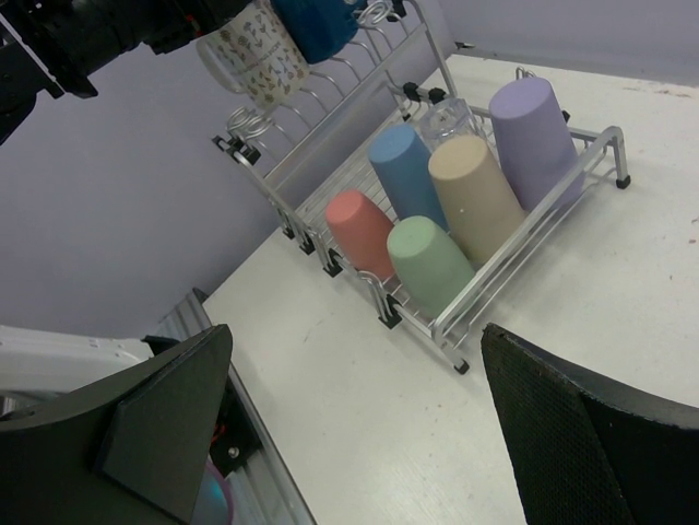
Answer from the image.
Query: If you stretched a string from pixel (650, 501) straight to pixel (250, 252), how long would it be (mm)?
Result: Best guess: 850 millimetres.
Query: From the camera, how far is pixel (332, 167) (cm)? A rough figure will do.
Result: Close to 89 centimetres.
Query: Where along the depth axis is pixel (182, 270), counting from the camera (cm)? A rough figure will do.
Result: Its depth is about 81 centimetres.
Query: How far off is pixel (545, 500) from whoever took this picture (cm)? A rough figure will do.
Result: It's roughly 10 centimetres from the lens.
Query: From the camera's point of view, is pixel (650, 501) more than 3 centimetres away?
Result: Yes.
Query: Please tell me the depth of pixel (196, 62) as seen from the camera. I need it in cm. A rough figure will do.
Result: About 67 centimetres.
